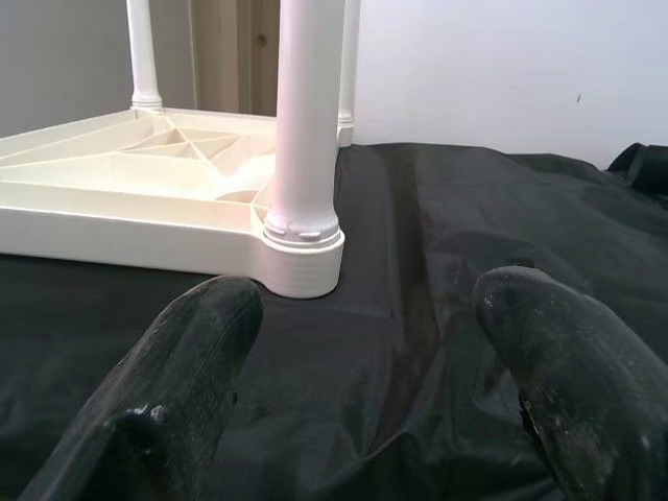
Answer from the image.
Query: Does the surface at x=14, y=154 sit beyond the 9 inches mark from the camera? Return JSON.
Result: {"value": true}
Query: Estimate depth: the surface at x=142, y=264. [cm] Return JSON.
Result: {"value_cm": 27}
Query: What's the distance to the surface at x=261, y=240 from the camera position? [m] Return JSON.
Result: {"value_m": 0.24}
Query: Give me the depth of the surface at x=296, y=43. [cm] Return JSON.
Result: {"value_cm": 20}
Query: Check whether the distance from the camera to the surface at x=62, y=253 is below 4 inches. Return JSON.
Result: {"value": false}
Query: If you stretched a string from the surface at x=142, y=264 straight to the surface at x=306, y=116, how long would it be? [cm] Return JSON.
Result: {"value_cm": 14}
